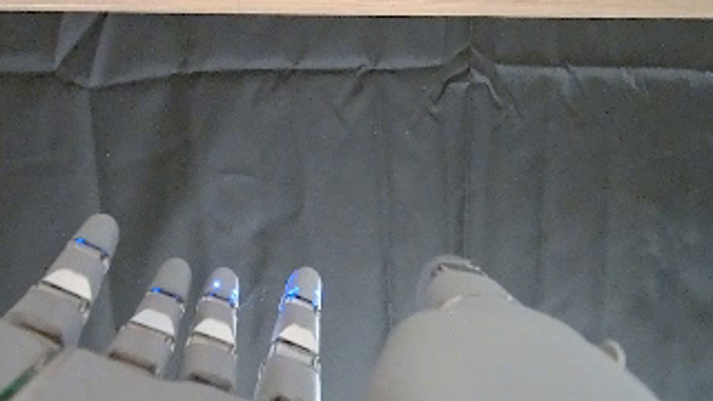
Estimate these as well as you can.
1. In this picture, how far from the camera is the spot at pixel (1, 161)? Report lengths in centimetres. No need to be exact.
approximately 40 centimetres
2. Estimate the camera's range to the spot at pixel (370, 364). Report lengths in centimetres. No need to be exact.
approximately 54 centimetres
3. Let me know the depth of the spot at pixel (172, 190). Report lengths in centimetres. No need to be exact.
approximately 46 centimetres
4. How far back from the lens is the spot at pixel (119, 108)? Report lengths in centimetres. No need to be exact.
approximately 44 centimetres
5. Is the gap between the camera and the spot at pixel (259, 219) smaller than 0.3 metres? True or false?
false
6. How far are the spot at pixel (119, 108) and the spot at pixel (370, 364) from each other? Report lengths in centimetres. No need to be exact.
approximately 36 centimetres
